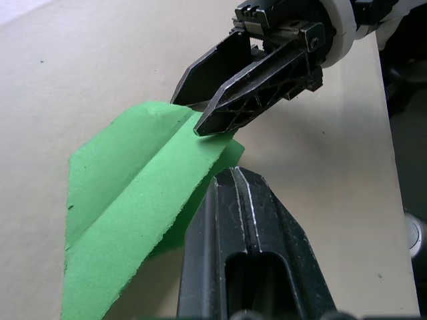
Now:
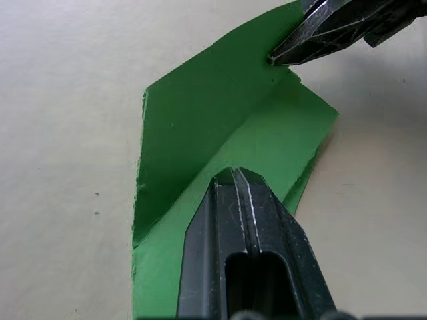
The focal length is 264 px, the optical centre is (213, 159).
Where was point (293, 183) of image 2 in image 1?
hidden
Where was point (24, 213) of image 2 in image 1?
[5, 278]
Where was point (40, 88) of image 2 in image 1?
[18, 166]
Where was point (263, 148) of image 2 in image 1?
hidden
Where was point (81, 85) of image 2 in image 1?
[53, 160]
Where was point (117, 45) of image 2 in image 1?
[83, 120]
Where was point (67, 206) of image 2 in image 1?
[42, 268]
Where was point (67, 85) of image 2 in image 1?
[41, 161]
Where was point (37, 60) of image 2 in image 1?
[14, 141]
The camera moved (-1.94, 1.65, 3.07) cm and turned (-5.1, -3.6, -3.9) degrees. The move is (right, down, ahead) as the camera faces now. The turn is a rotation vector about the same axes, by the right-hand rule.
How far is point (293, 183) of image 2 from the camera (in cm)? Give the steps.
In image 1: hidden, so can't triangulate
Depth by eye ~ 11.6 cm
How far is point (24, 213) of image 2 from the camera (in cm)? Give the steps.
In image 1: (5, 278)
Lens distortion: small
Without the rotation = (5, 278) rotated by (5.1, 3.6, 3.9) degrees = (30, 234)
Parallax in y = 234 - 213 = 21 px
Pixels from centre = 234 - 159 = 75 px
Depth = (focal length * move down - pixels from centre * move ahead) / parallax = (264 * 1.65 - 75 * 3.07) / 21 = (435.6 - 230.25) / 21 = 205.35 / 21 = 9.8 cm
